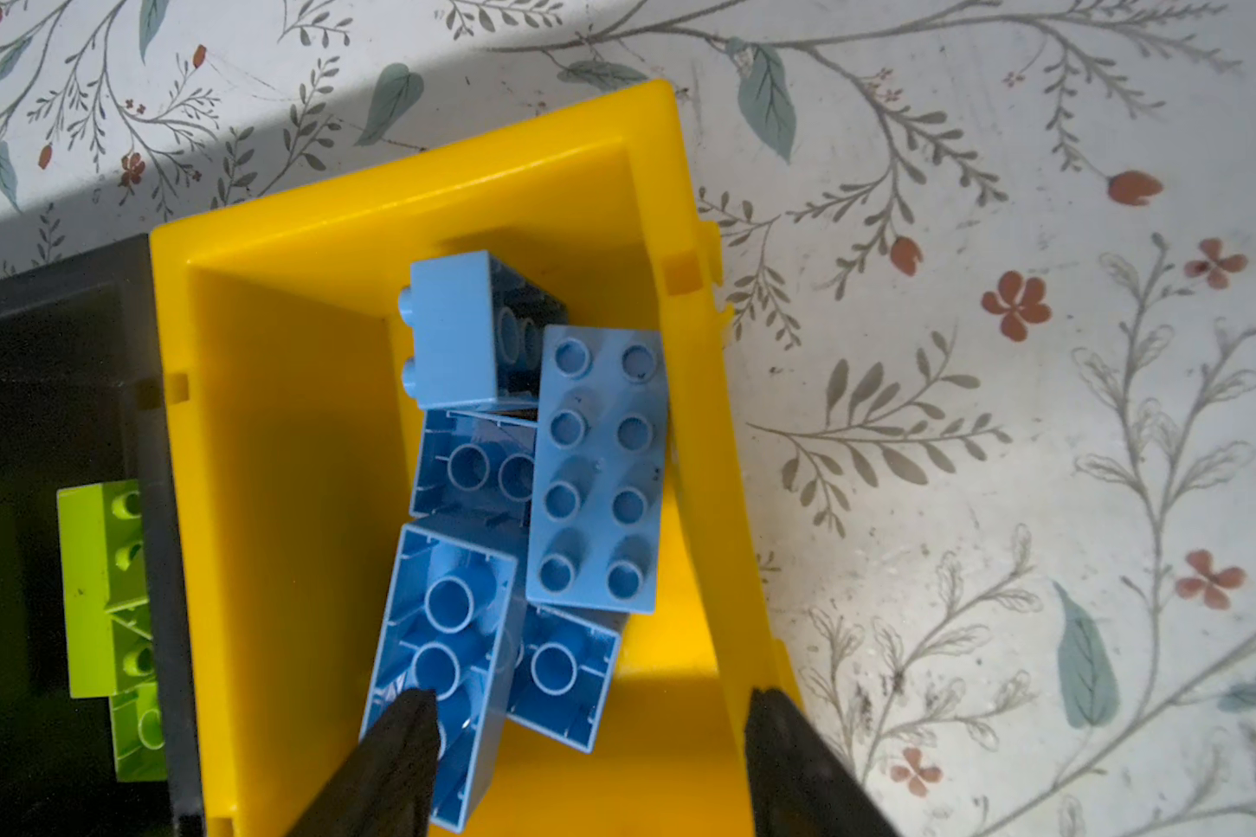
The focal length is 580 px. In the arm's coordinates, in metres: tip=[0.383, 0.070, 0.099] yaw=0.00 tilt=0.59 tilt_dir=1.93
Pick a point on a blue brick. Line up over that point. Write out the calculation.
Blue brick: pixel (602, 414)
Where the gripper would land: (666, 594)
Gap right in the picture ~ -0.010 m
Gap up in the picture ~ 0.049 m
Picture right, in the arm's axes = (cos(yaw), sin(yaw)) = (cos(0.00), sin(0.00)) = (1.000, 0.000)
Picture up, in the arm's axes = (-sin(yaw), cos(yaw)) = (0.000, 1.000)
Move = gap right * picture right + gap up * picture up = -0.010 * (1.000, 0.000) + 0.049 * (0.000, 1.000) = (-0.010, 0.049) m
Goal = tip + move = (0.383, 0.070) + (-0.010, 0.049) = (0.373, 0.119) m
Distance to move = sqrt((-0.010)**2 + 0.049**2) = 0.050 m
Lined up before the move (within 0.02 m)? 0.050 >= 0.02, so no
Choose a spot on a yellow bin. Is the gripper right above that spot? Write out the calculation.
Yellow bin: pixel (615, 832)
Where the gripper would land: (666, 594)
Gap right in the picture ~ -0.010 m
Gap up in the picture ~ -0.052 m
Picture right, in the arm's axes = (cos(yaw), sin(yaw)) = (cos(0.00), sin(0.00)) = (1.000, 0.000)
Picture up, in the arm's axes = (-sin(yaw), cos(yaw)) = (0.000, 1.000)
Move = gap right * picture right + gap up * picture up = -0.010 * (1.000, 0.000) + (-0.052) * (0.000, 1.000) = (-0.010, -0.052) m
Goal = tip + move = (0.383, 0.070) + (-0.010, -0.052) = (0.373, 0.018) m
Distance to move = sqrt((-0.010)**2 + (-0.052)**2) = 0.053 m
Lined up (within 0.02 m)? 0.053 >= 0.02, so no
